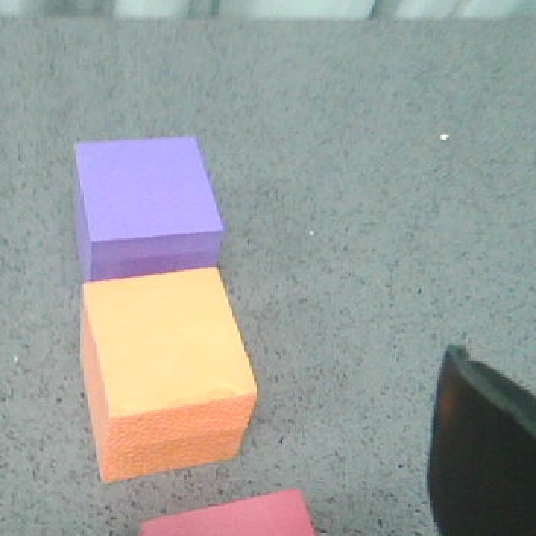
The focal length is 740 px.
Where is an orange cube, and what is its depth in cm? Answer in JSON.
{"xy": [169, 378], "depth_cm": 28.3}
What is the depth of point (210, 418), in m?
0.29
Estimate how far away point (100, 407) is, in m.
0.29
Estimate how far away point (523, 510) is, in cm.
8.7
